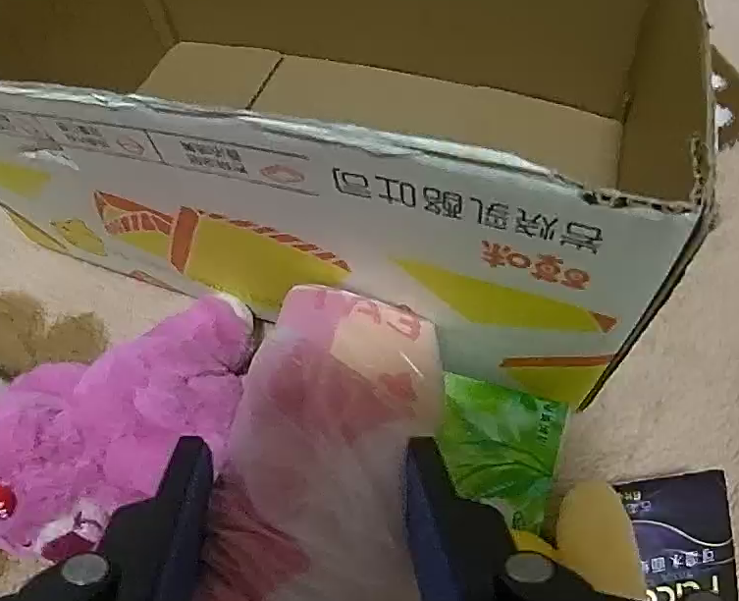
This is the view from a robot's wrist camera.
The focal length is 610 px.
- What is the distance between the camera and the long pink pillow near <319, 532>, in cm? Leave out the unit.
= 10.8
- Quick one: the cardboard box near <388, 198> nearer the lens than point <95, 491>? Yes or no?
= Yes.
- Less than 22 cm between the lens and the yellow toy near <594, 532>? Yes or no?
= Yes.
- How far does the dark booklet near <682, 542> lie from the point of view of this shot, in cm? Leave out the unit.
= 14.5
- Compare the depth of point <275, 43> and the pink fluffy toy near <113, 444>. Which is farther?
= point <275, 43>
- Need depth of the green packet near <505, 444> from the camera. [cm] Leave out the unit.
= 16.1
